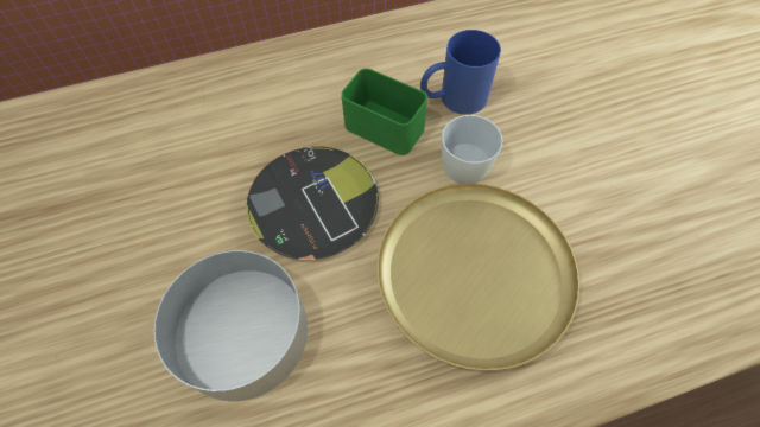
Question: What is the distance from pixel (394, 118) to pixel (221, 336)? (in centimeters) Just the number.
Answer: 38.3

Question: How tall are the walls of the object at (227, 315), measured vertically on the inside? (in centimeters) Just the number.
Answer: 5.6

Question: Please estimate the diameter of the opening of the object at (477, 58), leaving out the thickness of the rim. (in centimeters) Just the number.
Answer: 6.9

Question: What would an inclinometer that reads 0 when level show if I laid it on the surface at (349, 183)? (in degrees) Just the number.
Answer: 1

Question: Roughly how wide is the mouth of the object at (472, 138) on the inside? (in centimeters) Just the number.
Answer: 7.5

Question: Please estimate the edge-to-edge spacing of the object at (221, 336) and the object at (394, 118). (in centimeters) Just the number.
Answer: 23.7

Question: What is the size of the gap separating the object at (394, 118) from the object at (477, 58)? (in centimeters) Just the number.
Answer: 1.9

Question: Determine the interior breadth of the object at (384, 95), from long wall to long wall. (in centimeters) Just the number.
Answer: 6.1

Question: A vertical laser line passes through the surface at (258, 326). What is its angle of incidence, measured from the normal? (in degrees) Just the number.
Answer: 0

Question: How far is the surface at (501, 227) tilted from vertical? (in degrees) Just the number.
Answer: 90

